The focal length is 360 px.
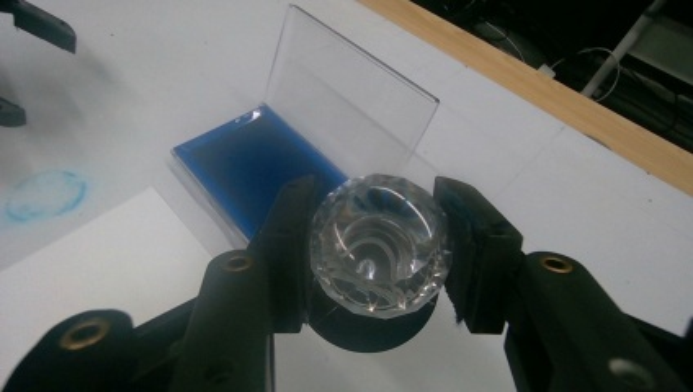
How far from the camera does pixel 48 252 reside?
22.5cm

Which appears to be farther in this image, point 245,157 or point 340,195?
point 245,157

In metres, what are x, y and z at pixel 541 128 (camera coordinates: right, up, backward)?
(0.189, 0.066, -0.340)

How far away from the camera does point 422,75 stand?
1.225ft

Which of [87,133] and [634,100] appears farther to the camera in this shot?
[634,100]

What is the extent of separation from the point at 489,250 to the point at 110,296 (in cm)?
22.5

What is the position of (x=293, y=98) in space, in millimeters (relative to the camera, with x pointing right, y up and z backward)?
(-42, 80, -287)

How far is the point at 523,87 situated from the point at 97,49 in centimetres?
45.8

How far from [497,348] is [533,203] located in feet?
0.413

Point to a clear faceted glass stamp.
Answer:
[380,245]

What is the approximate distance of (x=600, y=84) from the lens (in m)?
1.432

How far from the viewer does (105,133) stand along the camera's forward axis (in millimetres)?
288

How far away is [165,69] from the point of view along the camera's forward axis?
1.123 ft

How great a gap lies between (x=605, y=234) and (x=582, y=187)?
0.152 feet

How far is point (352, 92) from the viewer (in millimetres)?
246

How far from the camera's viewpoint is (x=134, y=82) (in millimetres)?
327

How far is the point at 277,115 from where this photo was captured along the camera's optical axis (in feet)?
0.968

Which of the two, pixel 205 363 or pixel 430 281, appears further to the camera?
pixel 430 281
